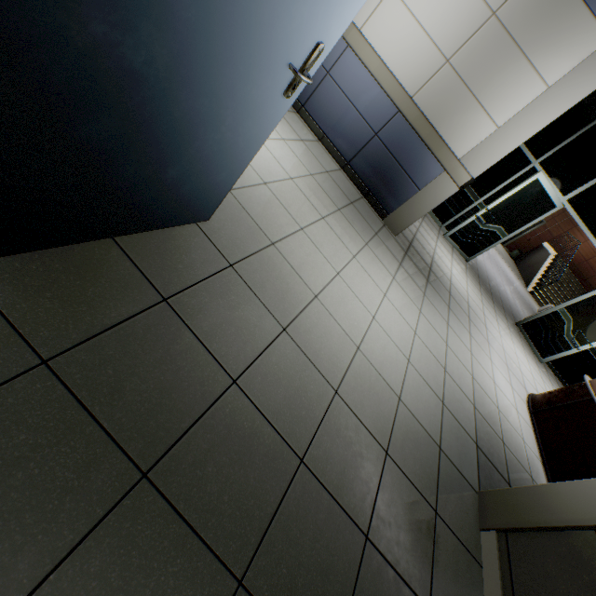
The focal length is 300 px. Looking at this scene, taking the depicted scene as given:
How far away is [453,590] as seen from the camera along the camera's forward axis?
5.41 ft

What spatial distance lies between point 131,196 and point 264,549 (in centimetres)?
146

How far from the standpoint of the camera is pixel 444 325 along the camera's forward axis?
3.78m

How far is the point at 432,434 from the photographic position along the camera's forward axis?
231 centimetres

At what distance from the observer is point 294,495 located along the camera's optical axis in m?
1.32

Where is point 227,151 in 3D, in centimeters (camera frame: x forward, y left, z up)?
(132, 31, 65)

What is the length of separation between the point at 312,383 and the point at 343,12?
1655mm

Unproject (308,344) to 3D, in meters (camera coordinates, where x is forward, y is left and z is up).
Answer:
(1.89, -0.07, -0.29)

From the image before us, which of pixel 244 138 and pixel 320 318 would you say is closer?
pixel 244 138

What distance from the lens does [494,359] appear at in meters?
4.49

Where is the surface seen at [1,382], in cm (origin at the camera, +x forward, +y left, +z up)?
(89, 89, -25)

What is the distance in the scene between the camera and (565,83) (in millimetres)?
2975

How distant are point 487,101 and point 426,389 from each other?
3.21 m

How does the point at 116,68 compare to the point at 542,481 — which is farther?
the point at 542,481

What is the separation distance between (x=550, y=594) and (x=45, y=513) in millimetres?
2437

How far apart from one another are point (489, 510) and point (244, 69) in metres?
3.00

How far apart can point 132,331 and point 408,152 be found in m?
3.90

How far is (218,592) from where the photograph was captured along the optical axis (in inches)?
38.5

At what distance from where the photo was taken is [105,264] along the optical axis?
1282 mm

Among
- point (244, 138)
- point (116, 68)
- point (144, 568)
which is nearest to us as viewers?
point (116, 68)

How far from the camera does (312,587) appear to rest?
118 cm

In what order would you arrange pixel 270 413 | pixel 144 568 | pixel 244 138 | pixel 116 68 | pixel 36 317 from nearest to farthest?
pixel 116 68, pixel 144 568, pixel 36 317, pixel 244 138, pixel 270 413

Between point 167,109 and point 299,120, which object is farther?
point 299,120
